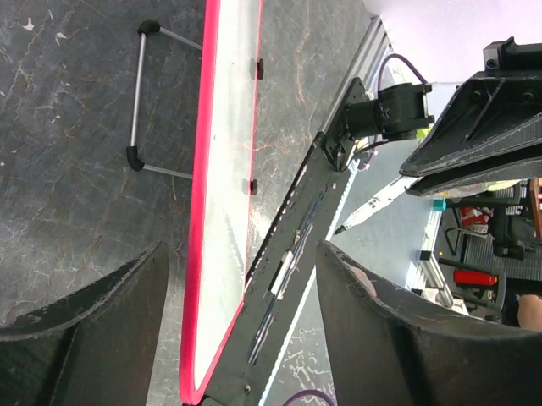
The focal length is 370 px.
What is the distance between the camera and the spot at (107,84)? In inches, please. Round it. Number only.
13

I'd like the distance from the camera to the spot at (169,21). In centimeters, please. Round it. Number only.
39

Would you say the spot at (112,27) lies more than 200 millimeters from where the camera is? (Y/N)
Y

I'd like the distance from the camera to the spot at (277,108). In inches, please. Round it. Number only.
21

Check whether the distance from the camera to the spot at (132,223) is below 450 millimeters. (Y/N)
Y

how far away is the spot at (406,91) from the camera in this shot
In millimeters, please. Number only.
577

